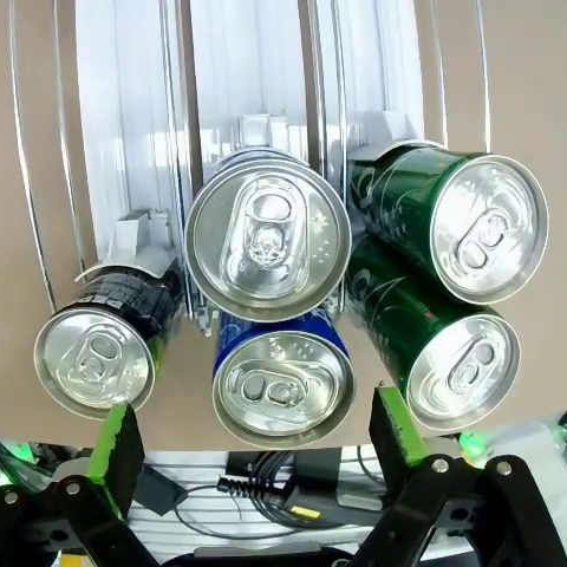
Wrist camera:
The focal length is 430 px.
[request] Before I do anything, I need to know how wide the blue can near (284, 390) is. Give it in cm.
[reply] 4.9 cm
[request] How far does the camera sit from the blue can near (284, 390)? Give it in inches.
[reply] 5.8 in
